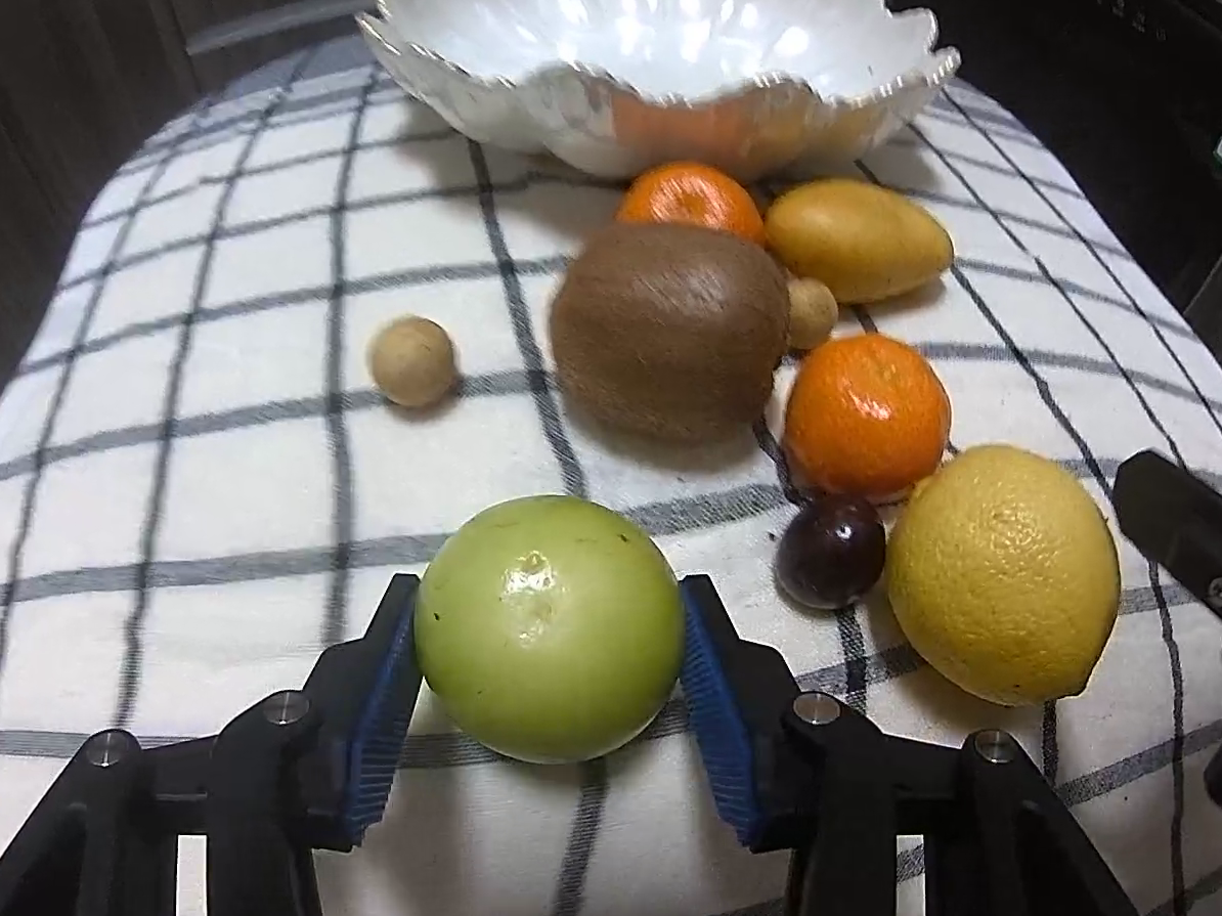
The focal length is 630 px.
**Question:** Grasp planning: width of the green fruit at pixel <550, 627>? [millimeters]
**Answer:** approximately 44 millimeters

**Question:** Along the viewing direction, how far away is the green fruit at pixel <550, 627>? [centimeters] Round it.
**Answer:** approximately 9 centimeters

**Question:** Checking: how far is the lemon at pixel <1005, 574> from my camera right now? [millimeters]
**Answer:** approximately 95 millimeters

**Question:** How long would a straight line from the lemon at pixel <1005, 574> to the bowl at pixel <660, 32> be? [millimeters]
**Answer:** approximately 364 millimeters

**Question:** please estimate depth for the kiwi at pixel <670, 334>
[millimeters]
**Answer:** approximately 141 millimeters

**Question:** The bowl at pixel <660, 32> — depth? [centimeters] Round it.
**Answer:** approximately 33 centimeters

